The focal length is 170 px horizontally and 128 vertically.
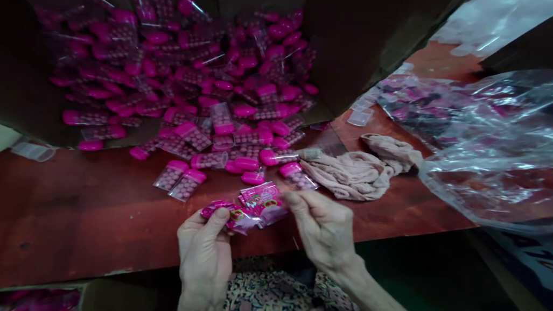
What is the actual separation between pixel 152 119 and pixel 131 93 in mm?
89

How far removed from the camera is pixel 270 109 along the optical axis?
1.171ft

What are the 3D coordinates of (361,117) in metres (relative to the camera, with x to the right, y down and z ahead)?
(0.169, -0.105, 0.420)

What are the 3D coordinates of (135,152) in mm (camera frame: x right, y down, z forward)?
(-259, -9, 261)

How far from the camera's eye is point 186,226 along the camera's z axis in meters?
0.185

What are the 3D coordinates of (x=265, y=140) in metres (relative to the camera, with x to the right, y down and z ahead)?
(-0.020, -0.034, 0.296)

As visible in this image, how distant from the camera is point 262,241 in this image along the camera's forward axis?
240 millimetres

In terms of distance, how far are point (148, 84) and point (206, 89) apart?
0.380ft

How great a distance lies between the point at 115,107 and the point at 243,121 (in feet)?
0.817

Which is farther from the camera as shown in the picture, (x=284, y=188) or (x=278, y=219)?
(x=284, y=188)

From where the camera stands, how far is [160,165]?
0.271m

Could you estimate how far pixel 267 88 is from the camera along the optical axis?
356 mm

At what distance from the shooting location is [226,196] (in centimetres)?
26.6

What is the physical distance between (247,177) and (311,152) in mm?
125

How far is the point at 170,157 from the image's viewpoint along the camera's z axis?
0.280 m

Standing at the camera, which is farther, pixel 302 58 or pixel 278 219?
pixel 302 58

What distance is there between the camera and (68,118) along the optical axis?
22.7 centimetres

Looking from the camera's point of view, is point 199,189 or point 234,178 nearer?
point 199,189

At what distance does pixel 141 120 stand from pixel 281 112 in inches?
11.30

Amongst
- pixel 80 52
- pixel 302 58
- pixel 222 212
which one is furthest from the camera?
pixel 302 58

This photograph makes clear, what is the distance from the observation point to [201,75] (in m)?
0.328

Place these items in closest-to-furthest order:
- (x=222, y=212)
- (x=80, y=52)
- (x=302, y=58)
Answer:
(x=222, y=212) → (x=80, y=52) → (x=302, y=58)

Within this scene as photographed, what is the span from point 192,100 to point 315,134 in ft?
0.959
